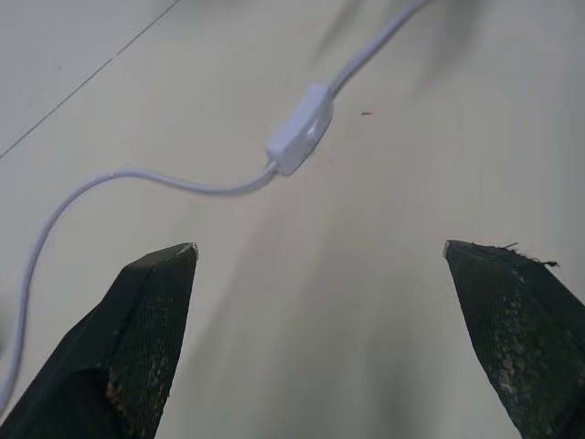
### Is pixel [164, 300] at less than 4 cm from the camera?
no

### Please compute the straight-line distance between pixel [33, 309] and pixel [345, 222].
approximately 18.0 cm

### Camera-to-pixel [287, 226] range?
approximately 20.1 cm

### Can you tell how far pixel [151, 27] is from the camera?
approximately 33.5 cm

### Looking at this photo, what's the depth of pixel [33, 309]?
approximately 19.9 cm

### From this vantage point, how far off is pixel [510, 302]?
approximately 7.2 cm

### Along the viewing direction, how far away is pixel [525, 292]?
approximately 6.8 cm

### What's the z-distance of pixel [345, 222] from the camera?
approximately 19.6 cm

